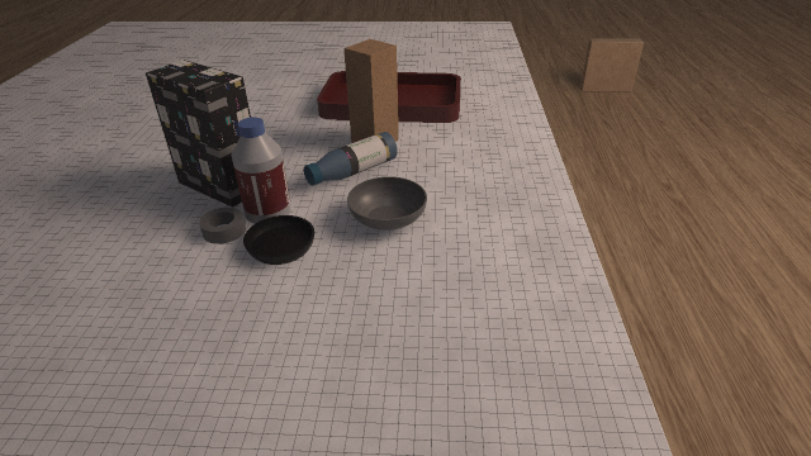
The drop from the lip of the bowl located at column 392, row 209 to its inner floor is 30 millimeters.
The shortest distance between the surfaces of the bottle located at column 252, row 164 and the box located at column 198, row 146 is 17 millimeters.
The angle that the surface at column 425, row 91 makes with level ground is 0°.
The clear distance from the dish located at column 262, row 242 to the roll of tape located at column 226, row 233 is 16 millimeters.
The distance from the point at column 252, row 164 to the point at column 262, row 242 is 96 millimeters.
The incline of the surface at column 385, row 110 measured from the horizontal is 90°.
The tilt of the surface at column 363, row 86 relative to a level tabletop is 90°.
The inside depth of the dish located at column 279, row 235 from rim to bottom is 13 millimeters.
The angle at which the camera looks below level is 36°.
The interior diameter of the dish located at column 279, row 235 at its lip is 79 millimeters.
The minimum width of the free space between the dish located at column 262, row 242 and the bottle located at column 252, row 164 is 8 millimeters.
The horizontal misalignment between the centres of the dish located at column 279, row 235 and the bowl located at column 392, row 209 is 141 millimeters.
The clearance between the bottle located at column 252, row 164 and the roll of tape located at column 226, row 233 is 7 millimeters.
